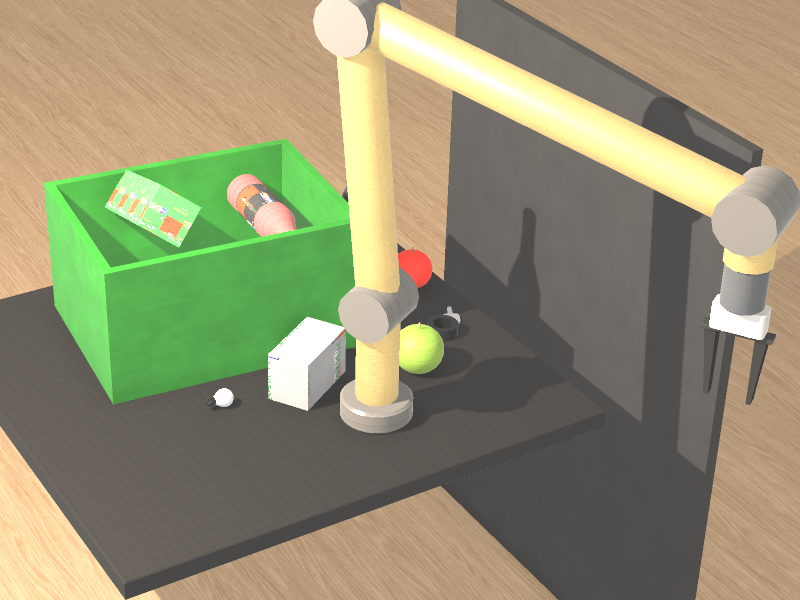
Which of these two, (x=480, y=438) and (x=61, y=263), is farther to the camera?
(x=61, y=263)

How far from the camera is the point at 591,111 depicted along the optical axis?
211.3 cm

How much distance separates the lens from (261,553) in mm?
3327

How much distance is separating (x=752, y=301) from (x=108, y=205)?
1055 millimetres

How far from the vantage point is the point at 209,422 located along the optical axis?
249.9cm

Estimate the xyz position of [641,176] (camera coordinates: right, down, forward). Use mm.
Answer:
(292, -149, 2096)

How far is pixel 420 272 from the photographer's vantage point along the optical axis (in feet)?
9.187

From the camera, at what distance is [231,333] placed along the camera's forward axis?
2.563 meters

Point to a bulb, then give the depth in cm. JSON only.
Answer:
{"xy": [221, 398], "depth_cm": 251.6}

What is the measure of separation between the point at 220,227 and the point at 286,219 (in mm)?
201

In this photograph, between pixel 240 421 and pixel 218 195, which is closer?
pixel 240 421

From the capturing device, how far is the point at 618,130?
209.8 centimetres

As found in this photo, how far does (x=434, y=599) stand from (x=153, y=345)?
37.95 inches

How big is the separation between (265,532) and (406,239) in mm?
2167

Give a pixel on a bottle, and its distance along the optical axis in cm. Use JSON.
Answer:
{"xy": [259, 206], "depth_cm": 267.9}

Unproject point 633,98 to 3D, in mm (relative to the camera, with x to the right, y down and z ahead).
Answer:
(356, -308, 2650)

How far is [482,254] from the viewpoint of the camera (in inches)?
124.04

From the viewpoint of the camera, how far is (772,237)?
6.655ft

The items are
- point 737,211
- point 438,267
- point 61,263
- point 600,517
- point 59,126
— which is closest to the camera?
point 737,211
